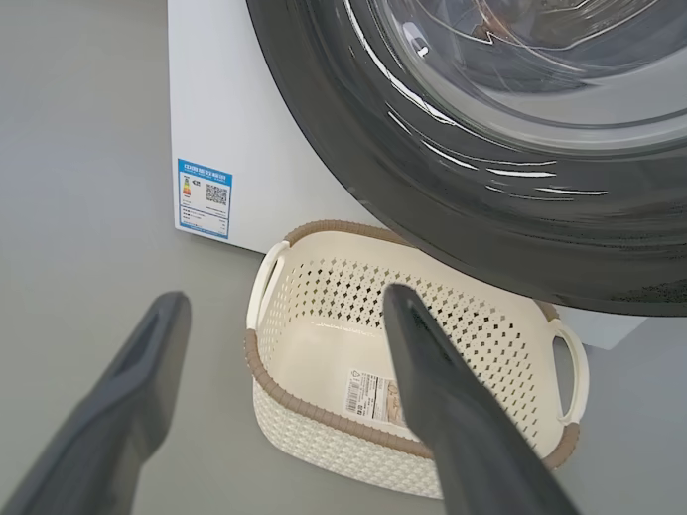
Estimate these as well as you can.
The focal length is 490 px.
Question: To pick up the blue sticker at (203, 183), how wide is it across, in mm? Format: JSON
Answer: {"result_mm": 63}

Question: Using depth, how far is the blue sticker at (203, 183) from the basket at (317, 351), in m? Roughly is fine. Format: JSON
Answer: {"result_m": 0.23}

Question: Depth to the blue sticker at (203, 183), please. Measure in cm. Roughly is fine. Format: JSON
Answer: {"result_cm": 56}

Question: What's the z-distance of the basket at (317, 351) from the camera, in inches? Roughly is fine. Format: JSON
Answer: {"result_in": 21}

